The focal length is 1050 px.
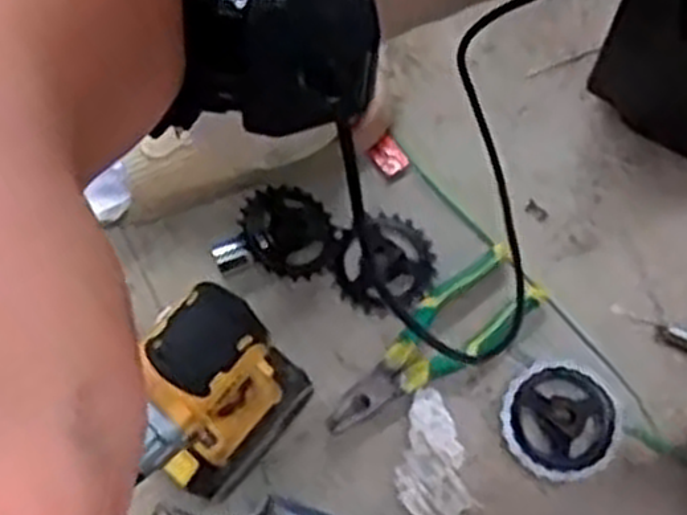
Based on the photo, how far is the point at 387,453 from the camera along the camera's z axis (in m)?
0.83

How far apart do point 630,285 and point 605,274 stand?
0.070ft

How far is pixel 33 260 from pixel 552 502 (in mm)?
718

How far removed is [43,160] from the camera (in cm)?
16.5

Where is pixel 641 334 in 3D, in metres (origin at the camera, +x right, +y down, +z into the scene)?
(0.235, 0.060, 0.851)

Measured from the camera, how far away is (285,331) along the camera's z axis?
0.85 m

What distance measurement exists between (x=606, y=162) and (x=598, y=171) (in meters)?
0.01

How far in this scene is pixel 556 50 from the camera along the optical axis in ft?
3.05

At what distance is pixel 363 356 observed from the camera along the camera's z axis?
0.85 metres

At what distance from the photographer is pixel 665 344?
2.784 ft

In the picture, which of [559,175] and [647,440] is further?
[559,175]

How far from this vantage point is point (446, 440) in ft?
2.69

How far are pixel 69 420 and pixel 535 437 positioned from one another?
717 millimetres

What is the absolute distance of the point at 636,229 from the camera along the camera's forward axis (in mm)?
872

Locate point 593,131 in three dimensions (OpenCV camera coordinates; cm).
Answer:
(21.0, -10.6, 89.6)

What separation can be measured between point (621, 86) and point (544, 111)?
3.18 inches

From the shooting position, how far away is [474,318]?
0.86m

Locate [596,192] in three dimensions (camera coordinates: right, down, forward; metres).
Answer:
(0.208, -0.054, 0.880)

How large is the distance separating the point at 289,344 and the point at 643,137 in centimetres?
34.6
